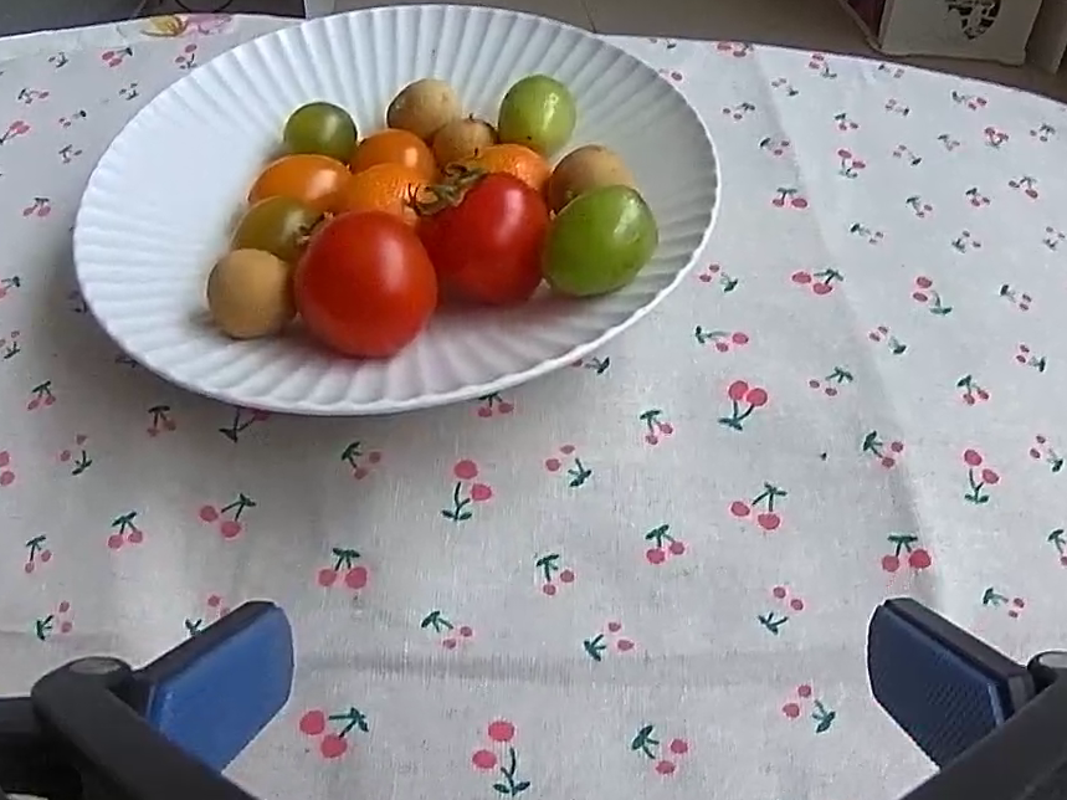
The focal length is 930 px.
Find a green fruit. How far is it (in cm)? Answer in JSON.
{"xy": [598, 244], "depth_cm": 25.0}
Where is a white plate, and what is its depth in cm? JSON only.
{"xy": [163, 199], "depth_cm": 29.0}
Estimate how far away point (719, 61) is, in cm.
40.3
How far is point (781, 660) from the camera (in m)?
0.22
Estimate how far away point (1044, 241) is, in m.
0.34
